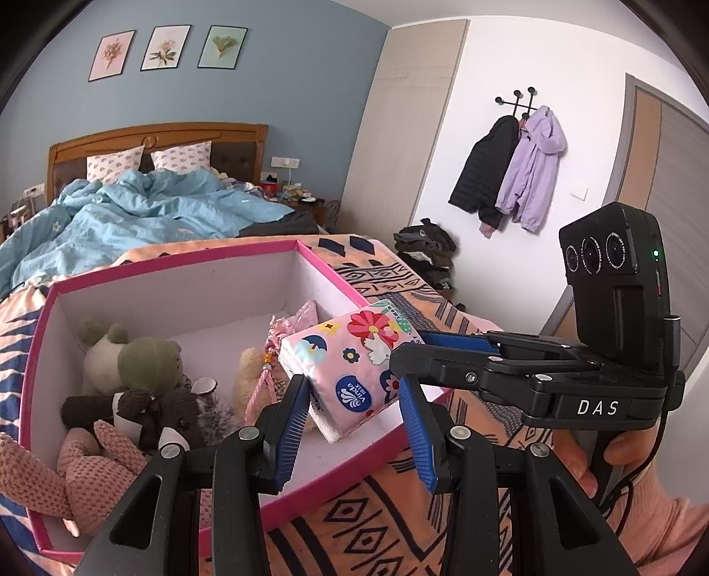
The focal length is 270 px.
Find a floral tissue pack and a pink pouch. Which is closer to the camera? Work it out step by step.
Floral tissue pack: pixel (355, 368), depth ≈ 12.6 cm
Pink pouch: pixel (306, 313), depth ≈ 26.2 cm
Comparison: 12.6 < 26.2
Closer to the camera: floral tissue pack
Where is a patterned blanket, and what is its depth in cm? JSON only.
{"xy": [386, 523], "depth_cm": 17.7}
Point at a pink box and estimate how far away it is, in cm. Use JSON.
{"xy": [177, 262], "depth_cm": 22.5}
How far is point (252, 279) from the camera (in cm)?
29.8
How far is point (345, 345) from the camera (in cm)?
13.1
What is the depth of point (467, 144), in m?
1.374
